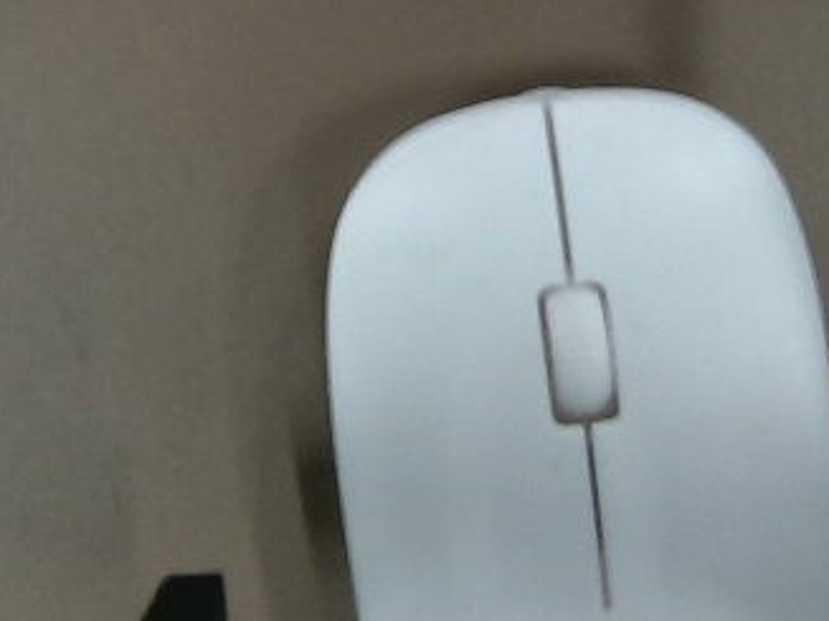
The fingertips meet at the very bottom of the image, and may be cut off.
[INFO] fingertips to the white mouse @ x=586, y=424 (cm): 4.1
